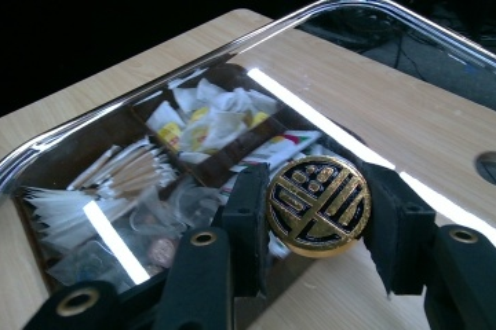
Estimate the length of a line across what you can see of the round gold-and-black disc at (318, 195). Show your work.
Actual size ≈ 3.1 cm
Endpoints: (318, 156), (318, 256)
Size in pixels = 256 - 156 = 100 px
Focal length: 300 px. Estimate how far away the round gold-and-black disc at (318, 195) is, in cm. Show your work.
Distance = focal length · actual size / size in pixels = 300 · 3.1 / 100 = 9.3 cm
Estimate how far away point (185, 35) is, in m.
0.561
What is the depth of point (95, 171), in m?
0.299
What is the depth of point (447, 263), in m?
0.062
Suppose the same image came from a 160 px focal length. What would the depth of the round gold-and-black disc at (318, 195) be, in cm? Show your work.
Distance = focal length · actual size / size in pixels = 160 · 3.1 / 100 = 5.0 cm
